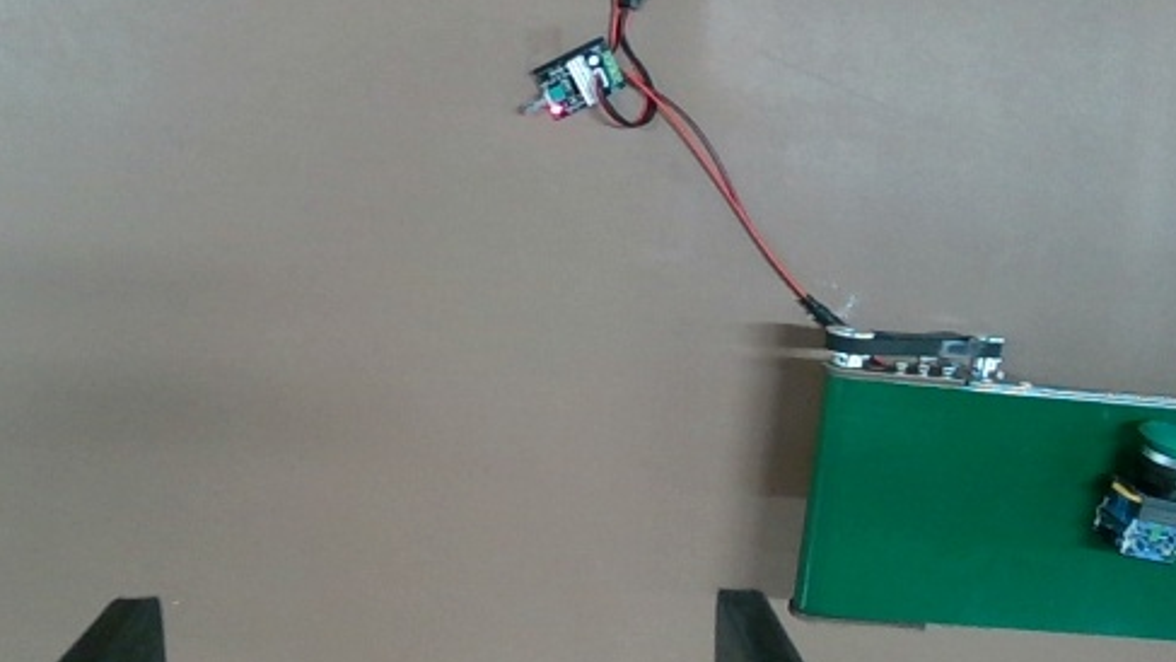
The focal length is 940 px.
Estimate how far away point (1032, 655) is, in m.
0.650
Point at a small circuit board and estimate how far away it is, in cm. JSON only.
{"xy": [585, 76], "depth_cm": 58.4}
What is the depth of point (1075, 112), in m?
0.605
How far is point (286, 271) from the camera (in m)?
0.603
